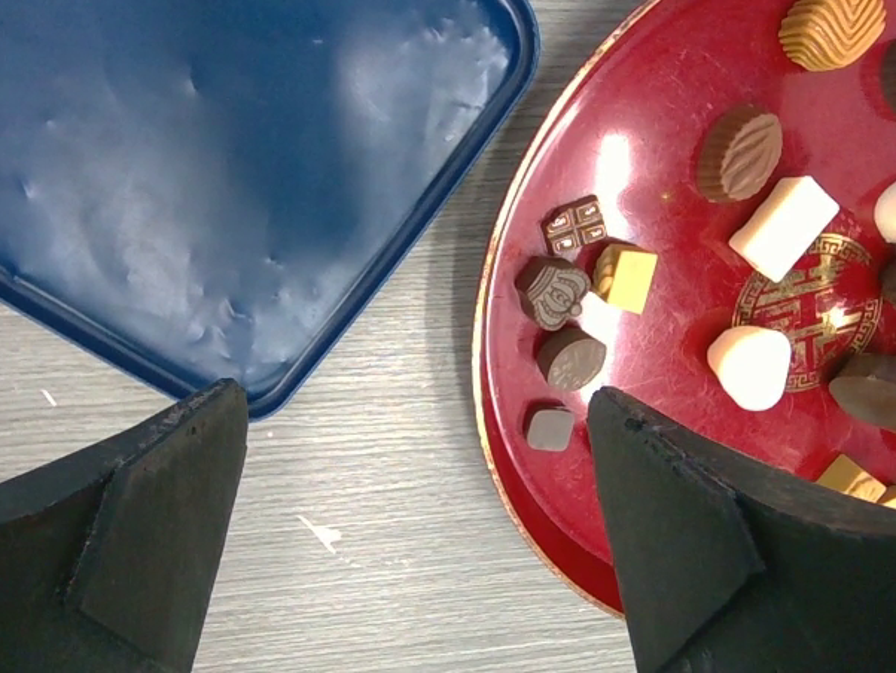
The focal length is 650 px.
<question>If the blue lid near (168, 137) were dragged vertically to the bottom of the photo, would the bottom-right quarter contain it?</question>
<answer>no</answer>
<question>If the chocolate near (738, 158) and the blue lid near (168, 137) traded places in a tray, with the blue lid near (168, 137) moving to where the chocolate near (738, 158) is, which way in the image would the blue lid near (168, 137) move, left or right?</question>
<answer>right</answer>
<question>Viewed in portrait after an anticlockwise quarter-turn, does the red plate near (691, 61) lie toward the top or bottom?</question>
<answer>top</answer>
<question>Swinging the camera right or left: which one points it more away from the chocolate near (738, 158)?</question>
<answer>left</answer>
